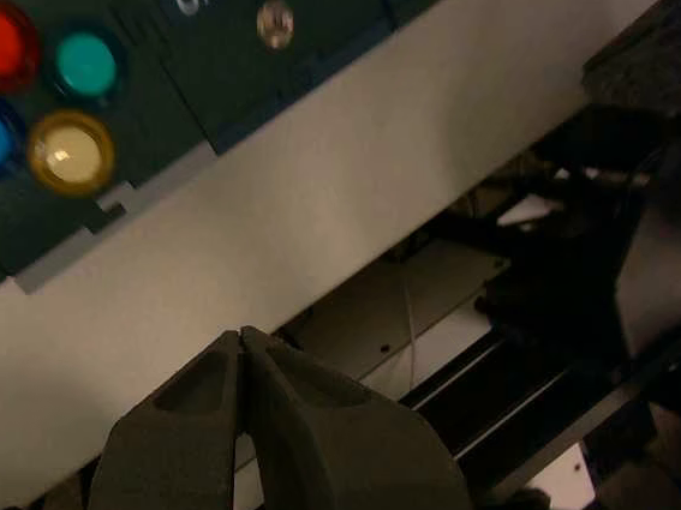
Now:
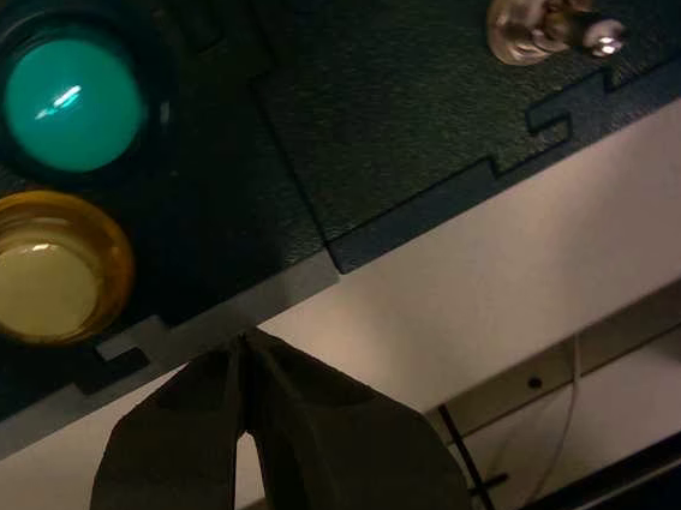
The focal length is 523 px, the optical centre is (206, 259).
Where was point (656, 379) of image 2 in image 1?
[471, 337]
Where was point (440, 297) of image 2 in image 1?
[271, 225]
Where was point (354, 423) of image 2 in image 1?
on the gripper
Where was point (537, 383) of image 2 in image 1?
[386, 348]
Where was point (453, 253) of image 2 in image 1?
[274, 191]
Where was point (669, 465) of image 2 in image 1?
[464, 367]
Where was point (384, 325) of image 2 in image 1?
[236, 248]
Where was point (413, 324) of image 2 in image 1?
[256, 247]
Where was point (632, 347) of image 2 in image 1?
[448, 310]
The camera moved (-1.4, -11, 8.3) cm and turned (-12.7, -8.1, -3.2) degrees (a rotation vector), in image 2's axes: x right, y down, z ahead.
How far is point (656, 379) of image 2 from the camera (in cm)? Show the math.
In image 1: (471, 337)
Lens distortion: small
Without the rotation = (471, 337) rotated by (12.7, 8.1, 3.2) degrees = (566, 240)
Parallax in y = 240 - 379 = -139 px
Pixels from centre = 240 - 259 = -19 px
Depth = (focal length × move down - pixels from centre × move ahead) / parallax = (523 × (-11) - (-19) × 8.3) / (-139) = (-5753 - (-157.7)) / (-139) = -5595.3 / (-139) = 40.3 cm
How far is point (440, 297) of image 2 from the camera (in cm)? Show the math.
In image 1: (271, 225)
Lens distortion: small
Without the rotation = (271, 225) rotated by (12.7, 8.1, 3.2) degrees = (358, 108)
Parallax in y = 108 - 297 = -189 px
Pixels from centre = 108 - 259 = -151 px
Depth = (focal length × move down - pixels from centre × move ahead) / parallax = (523 × (-11) - (-151) × 8.3) / (-189) = (-5753 - (-1253.3)) / (-189) = -4499.7 / (-189) = 23.8 cm
